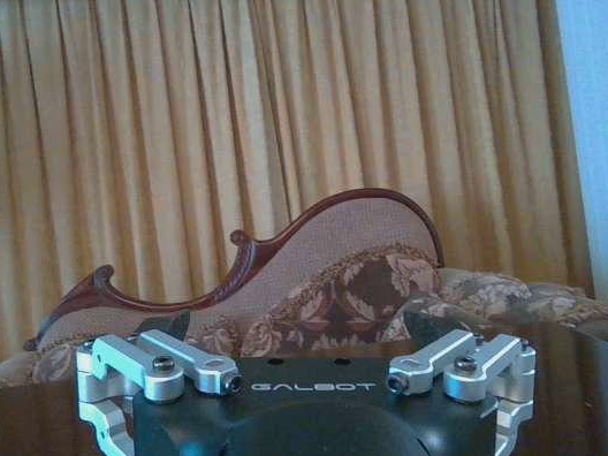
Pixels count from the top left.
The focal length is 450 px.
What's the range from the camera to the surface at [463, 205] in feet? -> 8.0 ft
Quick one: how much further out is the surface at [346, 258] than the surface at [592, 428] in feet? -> 3.9 ft
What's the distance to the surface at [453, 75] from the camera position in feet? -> 8.0 ft
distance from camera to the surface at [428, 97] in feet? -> 8.0 ft
